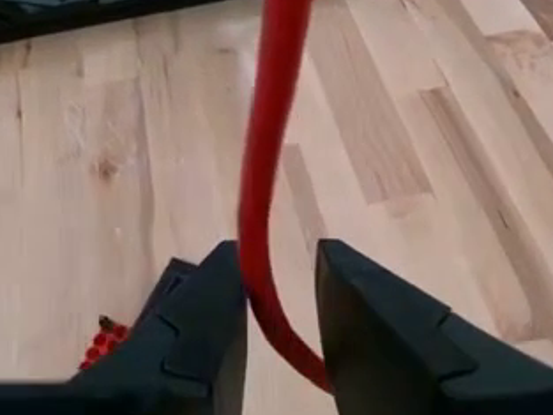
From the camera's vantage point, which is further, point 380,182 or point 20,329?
point 380,182

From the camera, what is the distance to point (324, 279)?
0.333ft

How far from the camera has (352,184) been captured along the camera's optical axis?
1.236 ft

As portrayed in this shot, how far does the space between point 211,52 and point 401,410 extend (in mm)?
406

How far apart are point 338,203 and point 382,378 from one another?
29.4 cm

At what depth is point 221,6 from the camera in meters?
0.474

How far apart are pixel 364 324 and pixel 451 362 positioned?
19 mm

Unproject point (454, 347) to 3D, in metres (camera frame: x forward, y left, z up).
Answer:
(0.069, -0.020, -0.016)

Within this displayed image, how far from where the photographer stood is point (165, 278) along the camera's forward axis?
33.3 cm

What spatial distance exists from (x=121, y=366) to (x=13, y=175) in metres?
0.369

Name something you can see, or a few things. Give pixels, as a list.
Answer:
- red stretch (265, 258)

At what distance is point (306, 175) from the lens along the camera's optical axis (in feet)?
1.249

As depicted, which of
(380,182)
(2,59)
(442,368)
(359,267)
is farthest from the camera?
(2,59)

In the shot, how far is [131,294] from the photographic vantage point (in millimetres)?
339

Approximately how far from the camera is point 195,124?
1.335ft

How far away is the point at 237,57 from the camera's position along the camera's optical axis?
1.448 feet

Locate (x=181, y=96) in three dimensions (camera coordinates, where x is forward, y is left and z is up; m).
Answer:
(0.421, 0.072, 0.084)

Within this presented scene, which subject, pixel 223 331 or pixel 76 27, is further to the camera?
pixel 76 27
